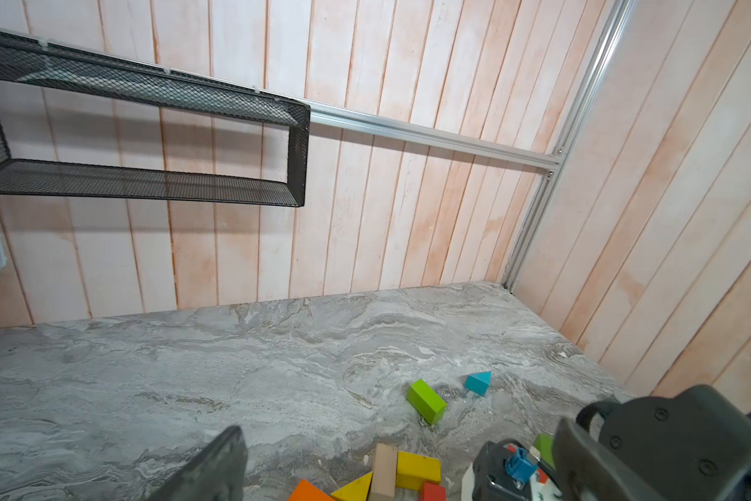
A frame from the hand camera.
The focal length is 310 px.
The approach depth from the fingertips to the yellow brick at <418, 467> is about 17.8 centimetres.
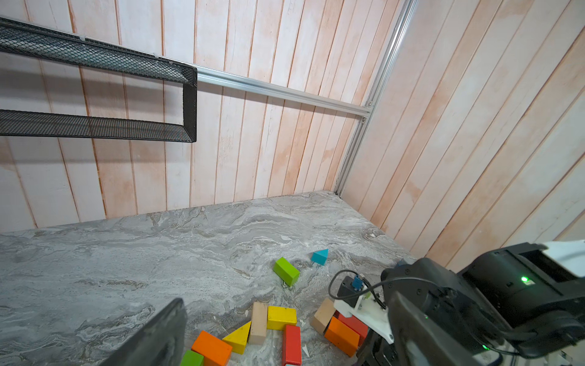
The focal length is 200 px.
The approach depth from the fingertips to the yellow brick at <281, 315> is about 18.5 centimetres.
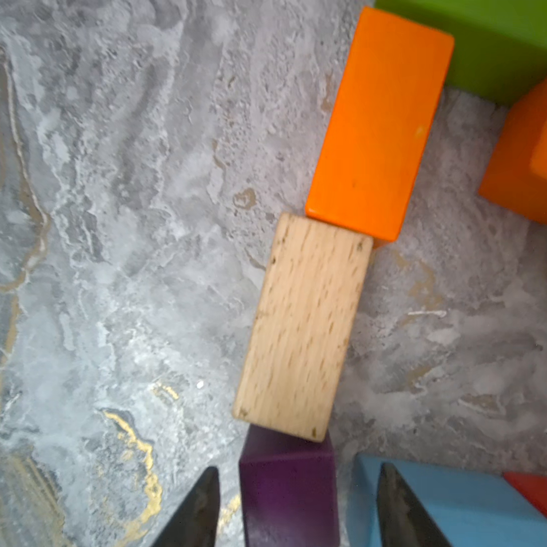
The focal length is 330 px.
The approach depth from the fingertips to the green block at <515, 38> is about 5.7 centimetres.
